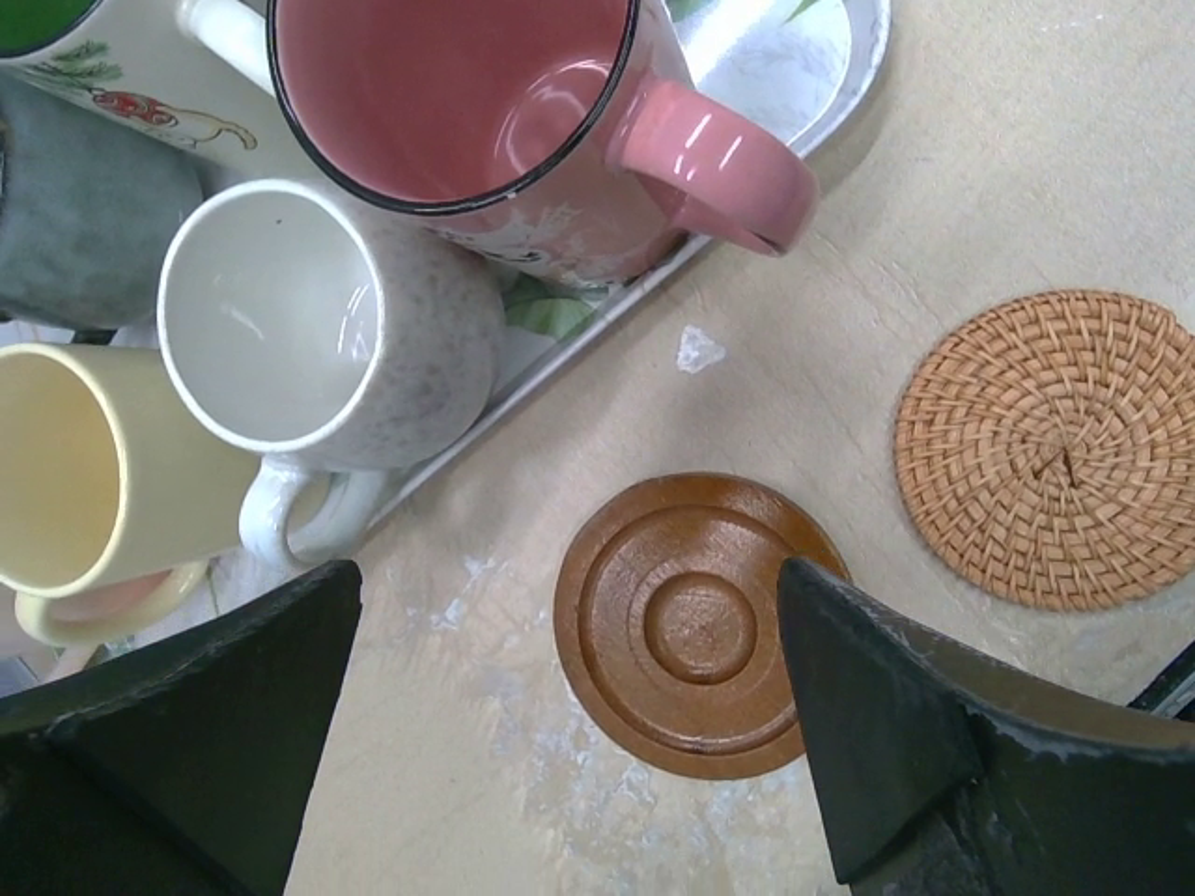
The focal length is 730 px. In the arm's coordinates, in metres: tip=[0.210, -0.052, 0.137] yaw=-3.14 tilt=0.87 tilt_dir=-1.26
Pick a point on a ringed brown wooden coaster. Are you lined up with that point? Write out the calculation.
Ringed brown wooden coaster: pixel (665, 588)
Spot straight below the gripper: (690, 520)
Offset right in the picture ≈ -0.009 m
Offset up in the picture ≈ -0.025 m
Picture right, in the arm's axes = (cos(yaw), sin(yaw)) = (cos(-3.14), sin(-3.14)) = (-1.000, -0.002)
Picture up, in the arm's axes = (-sin(yaw), cos(yaw)) = (0.002, -1.000)
Move = offset right · picture right + offset up · picture up = -0.009 · (-1.000, -0.002) + (-0.025) · (0.002, -1.000) = (0.009, 0.025) m
New position = tip + move = (0.210, -0.052) + (0.009, 0.025) = (0.219, -0.027) m
Distance to move = √(0.009² + 0.025²) = 0.027 m
Lined up (within 0.02 m)? 0.027 ≥ 0.02, so no
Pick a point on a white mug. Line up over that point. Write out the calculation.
White mug: pixel (329, 335)
Spot straight below the gripper: (690, 520)
Offset right in the picture ≈ -0.137 m
Offset up in the picture ≈ 0.068 m
Picture right, in the arm's axes = (cos(yaw), sin(yaw)) = (cos(-3.14), sin(-3.14)) = (-1.000, -0.002)
Picture up, in the arm's axes = (-sin(yaw), cos(yaw)) = (0.002, -1.000)
Move = offset right · picture right + offset up · picture up = -0.137 · (-1.000, -0.002) + 0.068 · (0.002, -1.000) = (0.137, -0.068) m
New position = tip + move = (0.210, -0.052) + (0.137, -0.068) = (0.347, -0.120) m
Distance to move = √(0.137² + (-0.068)²) = 0.153 m
Lined up to begin with (within 0.02 m)? 0.153 ≥ 0.02, so no
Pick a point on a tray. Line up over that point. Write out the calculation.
Tray: pixel (790, 64)
Spot straight below the gripper: (690, 520)
Offset right in the picture ≈ 0.033 m
Offset up in the picture ≈ 0.156 m
Picture right, in the arm's axes = (cos(yaw), sin(yaw)) = (cos(-3.14), sin(-3.14)) = (-1.000, -0.002)
Picture up, in the arm's axes = (-sin(yaw), cos(yaw)) = (0.002, -1.000)
Move = offset right · picture right + offset up · picture up = 0.033 · (-1.000, -0.002) + 0.156 · (0.002, -1.000) = (-0.033, -0.156) m
New position = tip + move = (0.210, -0.052) + (-0.033, -0.156) = (0.177, -0.208) m
Distance to move = √((-0.033)² + (-0.156)²) = 0.159 m
Lined up to begin with (within 0.02 m)? 0.159 ≥ 0.02, so no
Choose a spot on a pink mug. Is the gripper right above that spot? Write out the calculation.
Pink mug: pixel (542, 131)
Spot straight below the gripper: (690, 520)
Offset right in the picture ≈ -0.051 m
Offset up in the picture ≈ 0.137 m
Picture right, in the arm's axes = (cos(yaw), sin(yaw)) = (cos(-3.14), sin(-3.14)) = (-1.000, -0.002)
Picture up, in the arm's axes = (-sin(yaw), cos(yaw)) = (0.002, -1.000)
Move = offset right · picture right + offset up · picture up = -0.051 · (-1.000, -0.002) + 0.137 · (0.002, -1.000) = (0.051, -0.137) m
New position = tip + move = (0.210, -0.052) + (0.051, -0.137) = (0.261, -0.189) m
Distance to move = √(0.051² + (-0.137)²) = 0.146 m
Lined up (within 0.02 m)? 0.146 ≥ 0.02, so no
